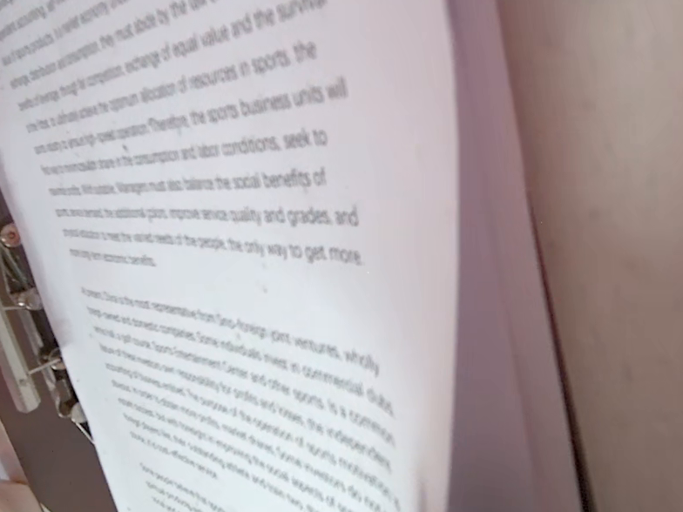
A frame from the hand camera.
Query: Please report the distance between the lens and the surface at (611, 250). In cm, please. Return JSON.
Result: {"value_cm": 6.8}
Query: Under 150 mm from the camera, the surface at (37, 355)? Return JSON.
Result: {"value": false}
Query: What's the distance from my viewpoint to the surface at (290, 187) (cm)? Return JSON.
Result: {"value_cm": 10.3}
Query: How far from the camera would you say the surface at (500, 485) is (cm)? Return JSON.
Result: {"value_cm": 9.5}
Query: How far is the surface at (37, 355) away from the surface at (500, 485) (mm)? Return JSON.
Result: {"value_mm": 205}
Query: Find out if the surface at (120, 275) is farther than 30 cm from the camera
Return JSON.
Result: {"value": false}
